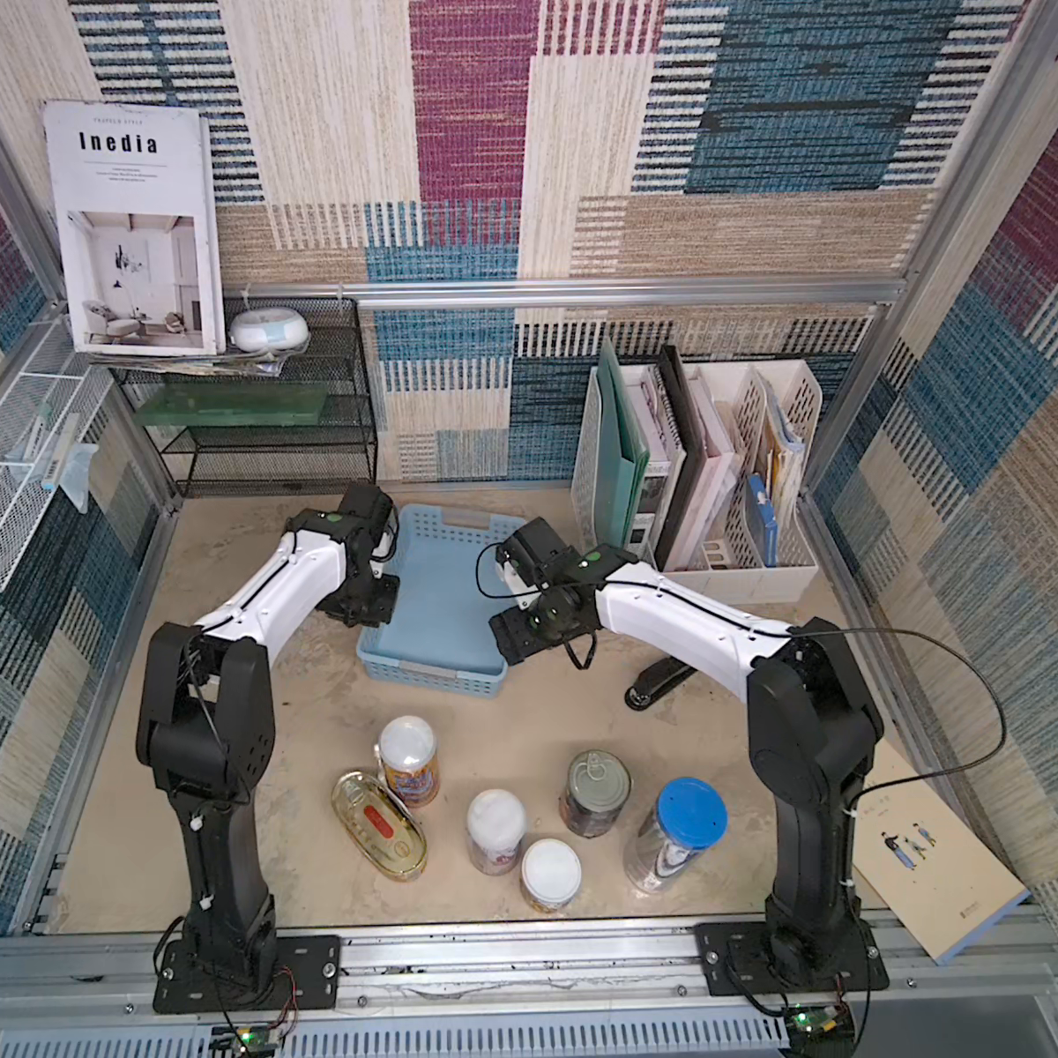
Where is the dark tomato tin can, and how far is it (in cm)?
(599, 786), 78.4 cm
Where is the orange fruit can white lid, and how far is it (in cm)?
(552, 868), 75.9 cm
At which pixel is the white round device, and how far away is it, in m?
(259, 329), 0.871 m
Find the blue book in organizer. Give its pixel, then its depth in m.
(756, 486), 0.976 m
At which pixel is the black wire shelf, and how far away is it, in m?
(287, 408), 1.019 m
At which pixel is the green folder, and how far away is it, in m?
(622, 458), 0.830 m
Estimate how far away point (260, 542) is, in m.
1.157
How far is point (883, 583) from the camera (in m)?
1.068
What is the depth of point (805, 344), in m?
1.062
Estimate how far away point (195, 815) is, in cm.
55.7
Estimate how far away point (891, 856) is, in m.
0.822
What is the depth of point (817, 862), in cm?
58.7
